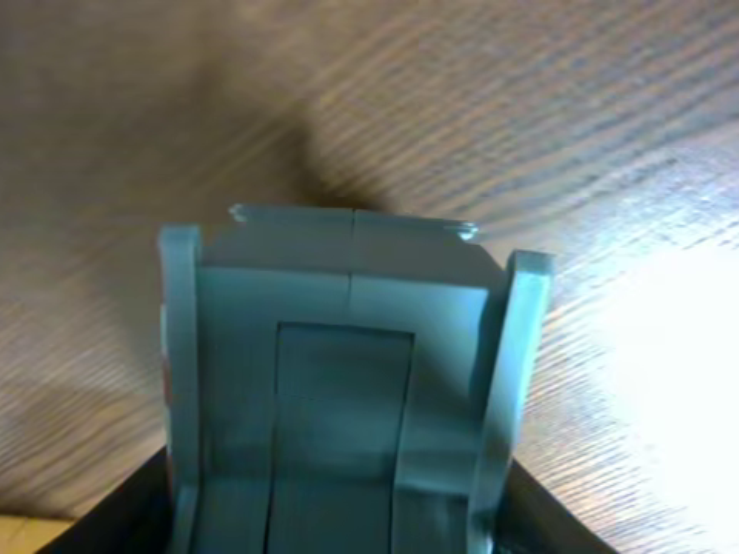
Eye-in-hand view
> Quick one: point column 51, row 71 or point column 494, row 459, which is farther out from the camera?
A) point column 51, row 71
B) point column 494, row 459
A
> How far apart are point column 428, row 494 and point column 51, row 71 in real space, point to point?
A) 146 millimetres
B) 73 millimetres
A
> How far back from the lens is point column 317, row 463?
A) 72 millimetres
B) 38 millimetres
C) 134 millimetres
A
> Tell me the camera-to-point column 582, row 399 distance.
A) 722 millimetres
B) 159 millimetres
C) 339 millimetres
B
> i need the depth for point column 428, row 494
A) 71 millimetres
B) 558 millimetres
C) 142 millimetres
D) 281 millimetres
A
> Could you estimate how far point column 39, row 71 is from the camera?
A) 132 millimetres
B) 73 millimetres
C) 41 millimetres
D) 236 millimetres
A
